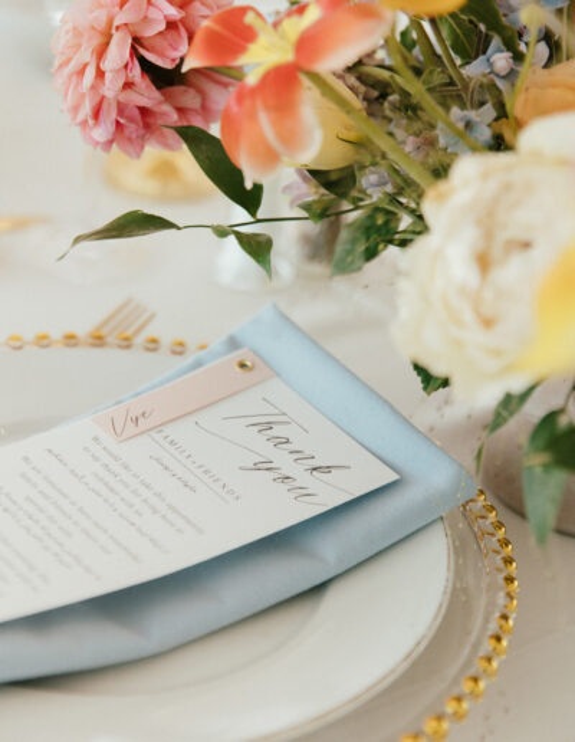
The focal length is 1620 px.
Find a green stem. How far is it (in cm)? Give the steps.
Location: (278, 219)
Edges: (178, 229), (370, 204)
Size in the image = sqrt((370 - 178)**2 + (229 - 204)**2) = 194 px
True size ~ 8.0 cm
Depth = focal length * true size / size in the image = 1620 * 8.0 / 194 = 66.8 cm
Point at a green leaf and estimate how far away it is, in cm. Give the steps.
Location: (125, 227)
Edges: (59, 258), (173, 222)
Size in the image = sqrt((173 - 59)**2 + (258 - 222)**2) = 120 px
True size ~ 4.9 cm
Depth = focal length * true size / size in the image = 1620 * 4.9 / 120 = 66.2 cm
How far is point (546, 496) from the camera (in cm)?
53.7
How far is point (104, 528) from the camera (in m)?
0.635
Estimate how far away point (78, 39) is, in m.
0.655
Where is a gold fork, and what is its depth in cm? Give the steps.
Location: (121, 325)
Edges: (88, 342), (148, 309)
Size in the image = sqrt((148 - 88)**2 + (342 - 309)**2) = 68 px
True size ~ 3.8 cm
Depth = focal length * true size / size in the image = 1620 * 3.8 / 68 = 90.5 cm
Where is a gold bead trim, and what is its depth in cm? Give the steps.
Location: (499, 627)
Edges: (442, 739), (496, 509)
Size in the image = sqrt((496 - 442)**2 + (739 - 509)**2) = 236 px
True size ~ 9.3 cm
Depth = focal length * true size / size in the image = 1620 * 9.3 / 236 = 63.8 cm
